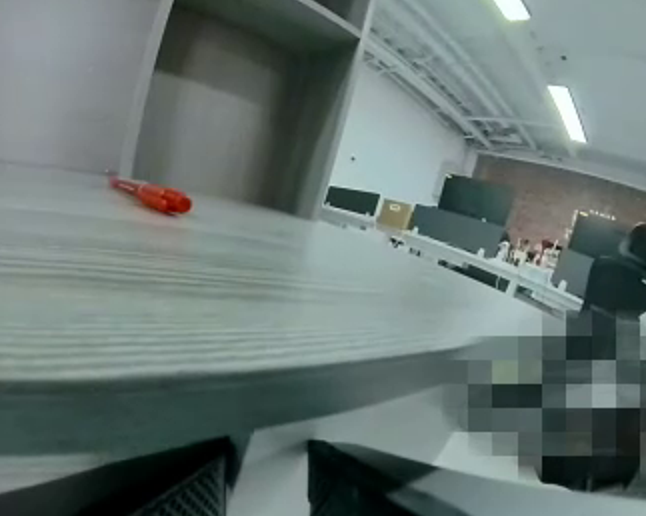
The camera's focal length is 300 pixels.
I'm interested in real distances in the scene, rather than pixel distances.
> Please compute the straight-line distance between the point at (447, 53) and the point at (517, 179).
287.0cm.
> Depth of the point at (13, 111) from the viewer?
25.4cm.
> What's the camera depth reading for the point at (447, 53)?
301.9cm.
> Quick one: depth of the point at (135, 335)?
3.3cm.
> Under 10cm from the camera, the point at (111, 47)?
No.
